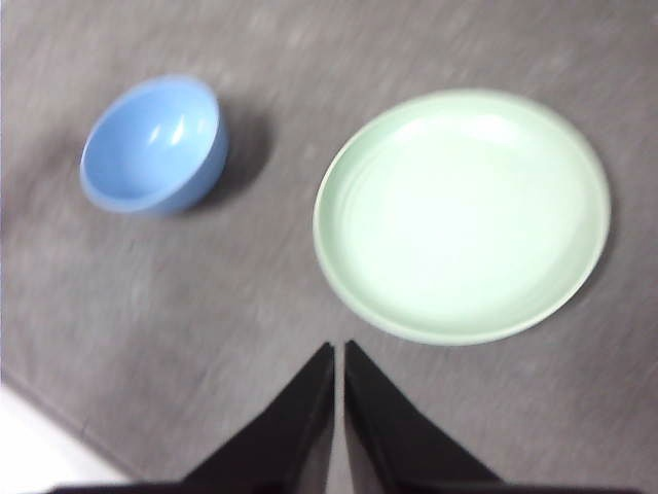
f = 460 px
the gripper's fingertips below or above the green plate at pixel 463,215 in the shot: below
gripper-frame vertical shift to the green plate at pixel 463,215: 3.3 cm down
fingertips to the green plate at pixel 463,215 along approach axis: 22.8 cm
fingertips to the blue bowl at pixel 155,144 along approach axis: 35.8 cm
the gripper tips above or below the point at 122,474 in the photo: above
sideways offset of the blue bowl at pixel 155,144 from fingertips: 17.8 cm left
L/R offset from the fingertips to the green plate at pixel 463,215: 9.4 cm right
